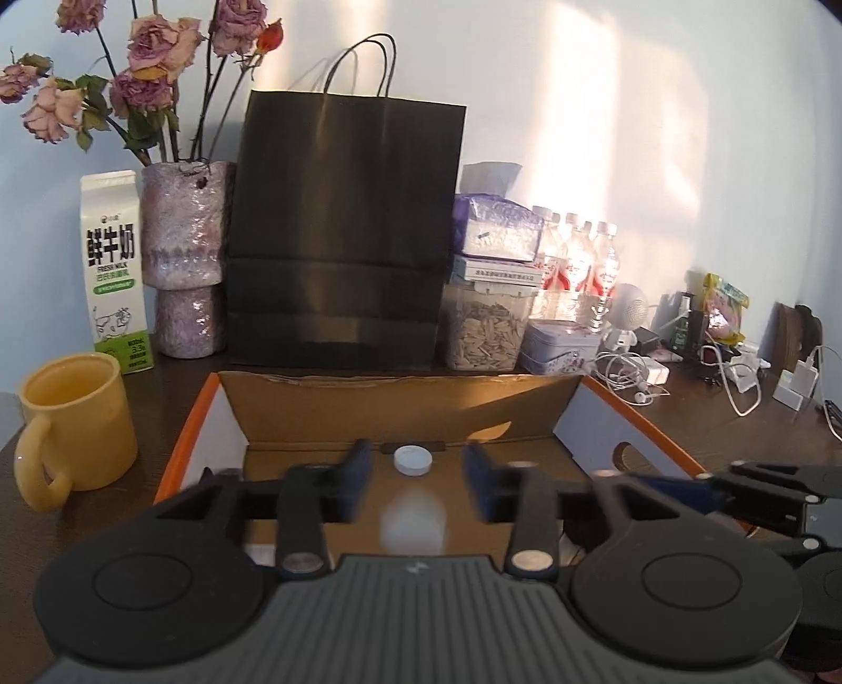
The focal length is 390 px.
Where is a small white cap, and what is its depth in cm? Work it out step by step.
Pixel: (413, 461)
Edge pixels: (393, 460), (431, 460)
Span in pixels = 431 − 393 = 38 px
Actual span ≈ 3.0 cm
Distance from the camera = focal length × actual span / span in pixels = 390 × 3.0 / 38 = 30.8 cm
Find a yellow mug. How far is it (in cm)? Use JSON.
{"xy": [92, 407], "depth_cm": 20.0}
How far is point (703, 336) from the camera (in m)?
0.645
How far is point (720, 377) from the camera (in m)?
0.585
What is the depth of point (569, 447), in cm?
34.8
